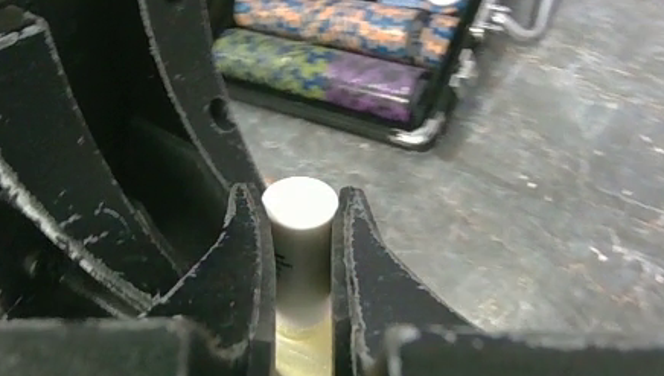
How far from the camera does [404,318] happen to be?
8.1 centimetres

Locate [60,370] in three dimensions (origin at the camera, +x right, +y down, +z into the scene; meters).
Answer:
(-0.014, 0.009, 0.033)

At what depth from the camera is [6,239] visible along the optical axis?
14.2 cm

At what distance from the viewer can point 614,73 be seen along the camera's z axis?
16.77 inches

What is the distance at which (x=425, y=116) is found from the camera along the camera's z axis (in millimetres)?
429

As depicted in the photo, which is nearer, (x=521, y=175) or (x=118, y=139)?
(x=118, y=139)

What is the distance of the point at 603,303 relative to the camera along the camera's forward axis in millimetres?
384

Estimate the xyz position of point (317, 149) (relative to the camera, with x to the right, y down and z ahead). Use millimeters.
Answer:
(-11, -29, 493)

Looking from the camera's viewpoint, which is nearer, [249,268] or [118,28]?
[249,268]

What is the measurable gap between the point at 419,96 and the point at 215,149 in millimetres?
292

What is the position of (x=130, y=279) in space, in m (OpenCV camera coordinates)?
(-0.042, 0.019, 0.138)

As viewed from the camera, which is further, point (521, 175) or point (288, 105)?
point (288, 105)

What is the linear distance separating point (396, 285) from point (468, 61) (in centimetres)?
36.4

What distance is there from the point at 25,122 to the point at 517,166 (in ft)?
1.169

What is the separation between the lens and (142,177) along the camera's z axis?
17.2 cm

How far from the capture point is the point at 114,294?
14.8 cm

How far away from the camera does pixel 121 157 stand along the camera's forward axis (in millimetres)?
170

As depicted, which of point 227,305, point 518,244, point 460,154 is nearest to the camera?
point 227,305

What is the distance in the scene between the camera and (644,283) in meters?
0.380

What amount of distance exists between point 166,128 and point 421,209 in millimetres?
305

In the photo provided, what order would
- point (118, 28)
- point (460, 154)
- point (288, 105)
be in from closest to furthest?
point (118, 28), point (460, 154), point (288, 105)

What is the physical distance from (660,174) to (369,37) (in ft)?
0.673

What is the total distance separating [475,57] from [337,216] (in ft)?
1.223
